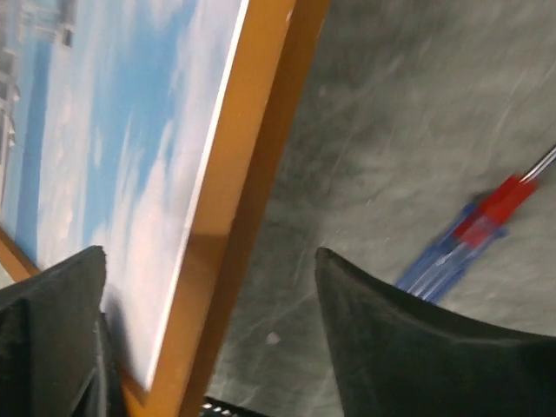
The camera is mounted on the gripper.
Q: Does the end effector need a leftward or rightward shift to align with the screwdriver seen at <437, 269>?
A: right
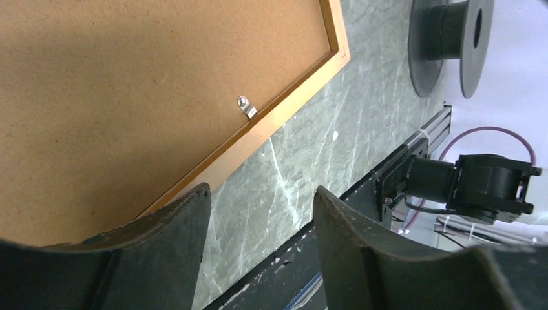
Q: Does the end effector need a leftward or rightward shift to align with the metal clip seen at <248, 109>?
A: left
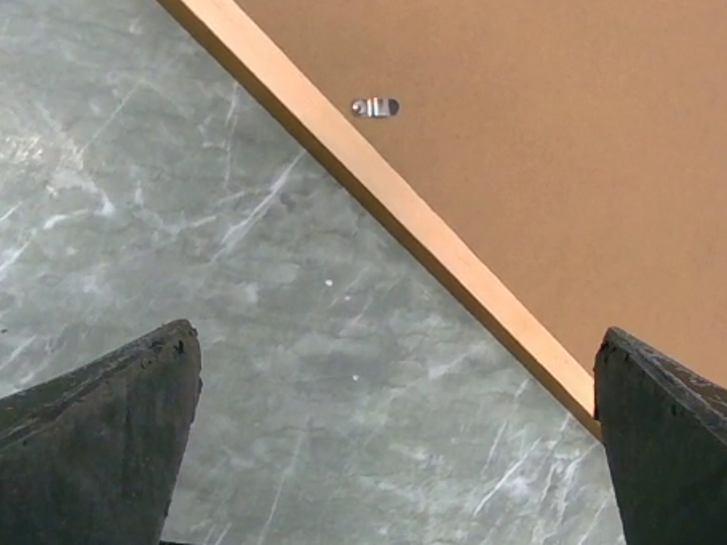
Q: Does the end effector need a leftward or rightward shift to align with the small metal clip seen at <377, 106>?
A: left
